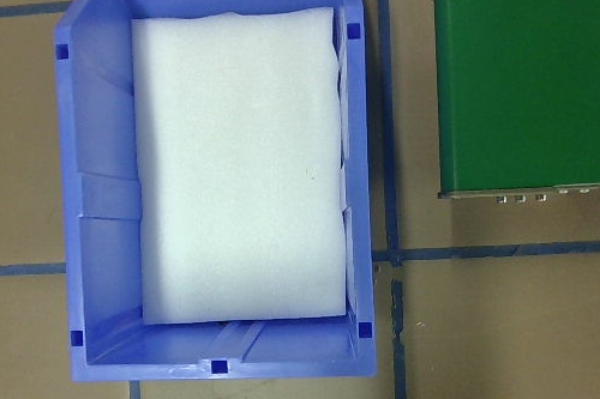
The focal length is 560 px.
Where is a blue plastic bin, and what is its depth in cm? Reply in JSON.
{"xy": [114, 346], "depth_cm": 40.8}
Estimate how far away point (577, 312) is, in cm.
47.3
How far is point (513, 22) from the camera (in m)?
0.405
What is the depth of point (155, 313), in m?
0.468
